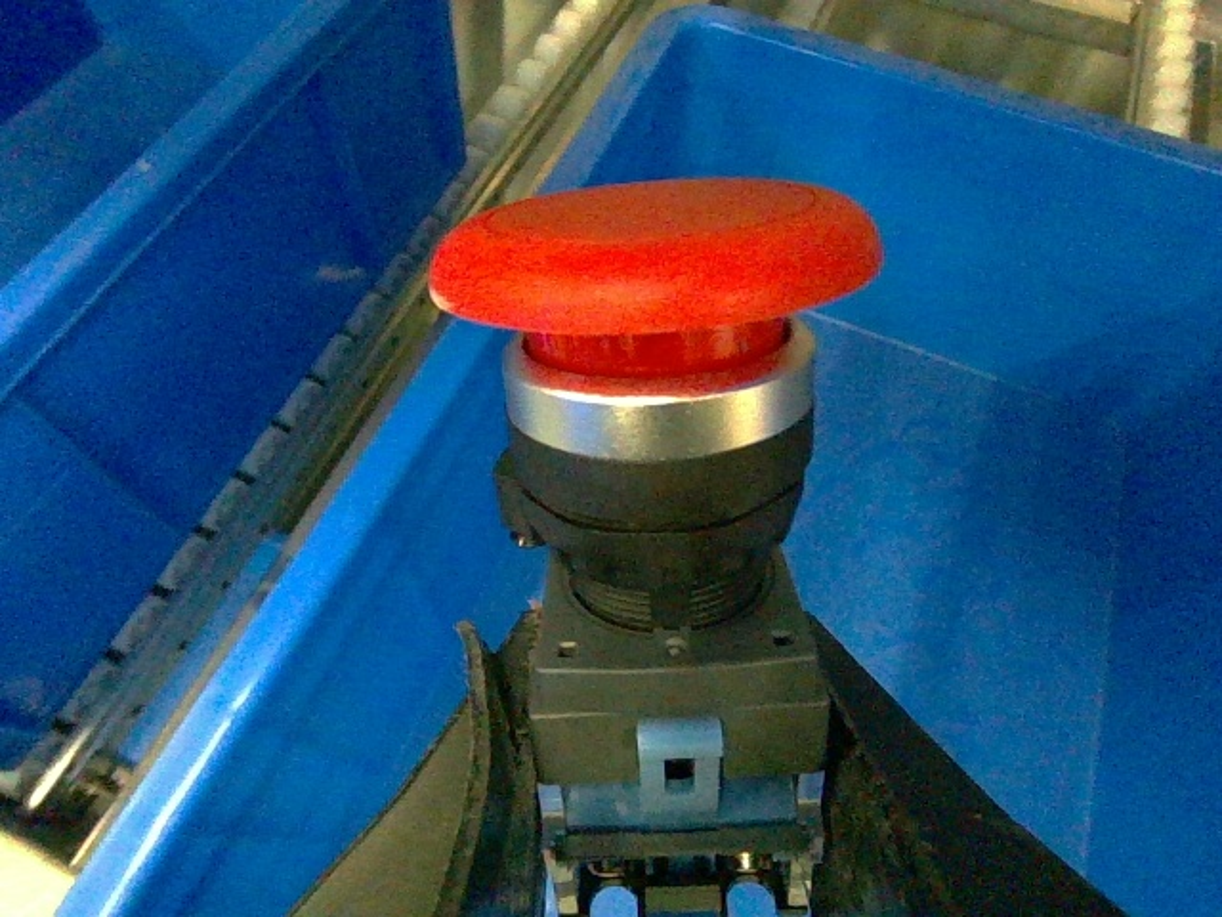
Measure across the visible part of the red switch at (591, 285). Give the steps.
Actual size ≈ 4.2 cm
Opposite edges: (435, 300), (880, 258)
Size in pixels = √((880 − 435)² + (300 − 258)²) = 447 px
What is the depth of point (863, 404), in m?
0.446
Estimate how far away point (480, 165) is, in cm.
54.9
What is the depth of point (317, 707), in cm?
23.0
